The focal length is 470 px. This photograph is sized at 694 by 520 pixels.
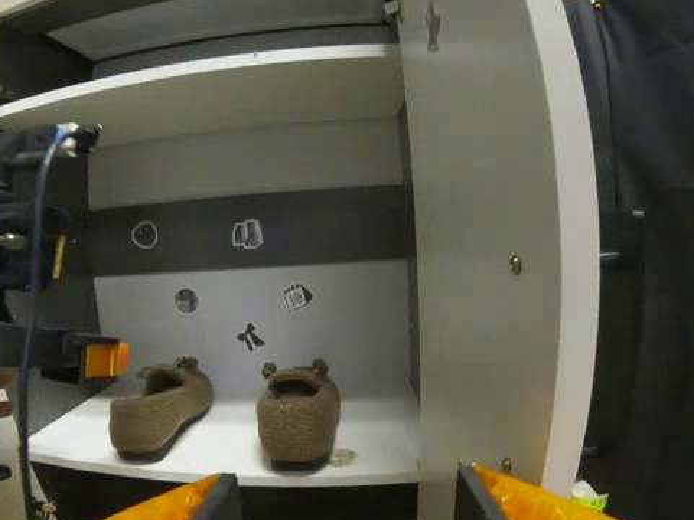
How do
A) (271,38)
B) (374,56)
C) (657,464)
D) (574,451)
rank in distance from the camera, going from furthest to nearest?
(657,464), (271,38), (374,56), (574,451)

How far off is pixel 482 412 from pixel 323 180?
1.723ft

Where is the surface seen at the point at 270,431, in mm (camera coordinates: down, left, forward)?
(197, 77, 432)

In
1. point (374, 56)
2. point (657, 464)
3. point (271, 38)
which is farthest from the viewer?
point (657, 464)

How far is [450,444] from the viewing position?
285 millimetres

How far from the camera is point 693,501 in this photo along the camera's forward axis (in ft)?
2.362

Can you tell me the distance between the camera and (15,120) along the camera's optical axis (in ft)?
1.408

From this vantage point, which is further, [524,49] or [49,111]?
[49,111]

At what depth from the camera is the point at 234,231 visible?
27.09 inches

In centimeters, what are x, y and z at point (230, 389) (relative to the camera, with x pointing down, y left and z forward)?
(23.0, 18.3, 68.0)

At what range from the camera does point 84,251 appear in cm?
66.6

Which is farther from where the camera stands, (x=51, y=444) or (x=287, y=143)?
(x=287, y=143)

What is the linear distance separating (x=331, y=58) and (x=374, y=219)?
32.1cm

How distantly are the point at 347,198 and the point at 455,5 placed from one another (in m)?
0.480

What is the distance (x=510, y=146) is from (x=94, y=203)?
710mm

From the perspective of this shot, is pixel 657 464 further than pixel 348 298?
Yes

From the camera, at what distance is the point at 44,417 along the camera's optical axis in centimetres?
48.8

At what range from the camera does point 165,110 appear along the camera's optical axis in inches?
20.55

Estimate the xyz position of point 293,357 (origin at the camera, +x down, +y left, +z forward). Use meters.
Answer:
(0.172, 0.082, 0.696)

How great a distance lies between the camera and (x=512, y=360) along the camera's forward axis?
0.587 ft

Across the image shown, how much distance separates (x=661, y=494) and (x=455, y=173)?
1.204 metres

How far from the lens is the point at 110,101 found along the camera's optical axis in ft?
1.472

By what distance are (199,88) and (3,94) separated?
271mm
